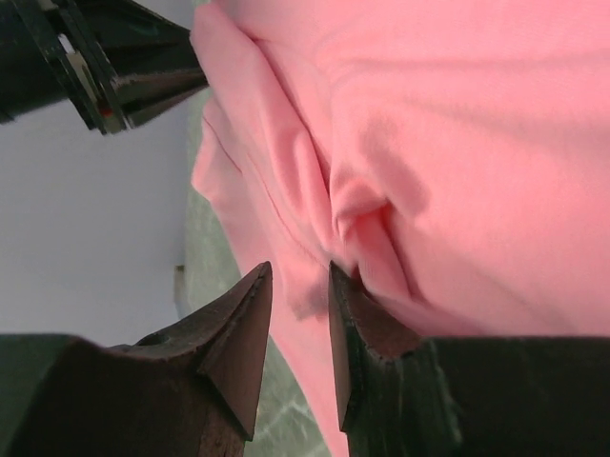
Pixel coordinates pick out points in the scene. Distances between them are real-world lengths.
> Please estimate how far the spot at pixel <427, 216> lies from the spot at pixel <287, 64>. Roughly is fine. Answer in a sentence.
Measured in 3D, the distance from the spot at pixel <427, 216> to the spot at pixel <287, 64> is 11 cm.
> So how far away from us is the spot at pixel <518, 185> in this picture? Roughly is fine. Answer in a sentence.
The spot at pixel <518, 185> is at a depth of 8 cm.
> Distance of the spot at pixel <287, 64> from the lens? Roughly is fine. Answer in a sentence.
The range from the camera to the spot at pixel <287, 64> is 17 cm.
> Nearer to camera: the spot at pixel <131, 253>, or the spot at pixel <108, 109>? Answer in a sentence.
Between the spot at pixel <131, 253> and the spot at pixel <108, 109>, the one closer to the camera is the spot at pixel <108, 109>.
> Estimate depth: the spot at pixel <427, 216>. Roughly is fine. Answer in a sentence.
From where the picture was taken, the spot at pixel <427, 216> is about 10 cm away.
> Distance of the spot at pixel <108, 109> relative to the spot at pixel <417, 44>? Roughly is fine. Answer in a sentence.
The distance from the spot at pixel <417, 44> to the spot at pixel <108, 109> is 19 cm.
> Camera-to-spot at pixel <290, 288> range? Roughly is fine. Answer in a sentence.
The image puts the spot at pixel <290, 288> at a depth of 18 cm.
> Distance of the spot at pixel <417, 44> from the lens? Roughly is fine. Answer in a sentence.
The range from the camera to the spot at pixel <417, 44> is 11 cm.
